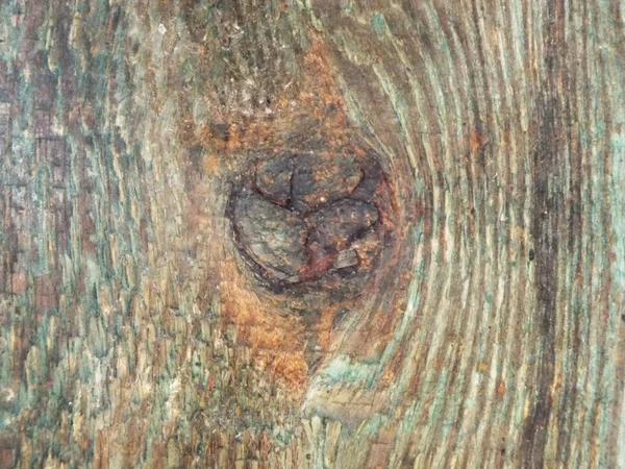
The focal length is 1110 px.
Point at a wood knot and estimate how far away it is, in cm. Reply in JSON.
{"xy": [311, 218], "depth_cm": 17.9}
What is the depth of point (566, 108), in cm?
17.4
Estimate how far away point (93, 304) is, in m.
0.178
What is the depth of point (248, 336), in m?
0.184
